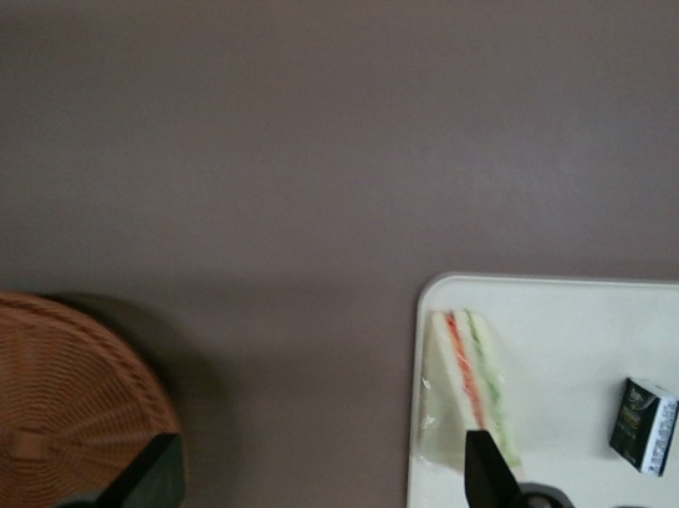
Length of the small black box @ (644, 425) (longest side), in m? 0.075
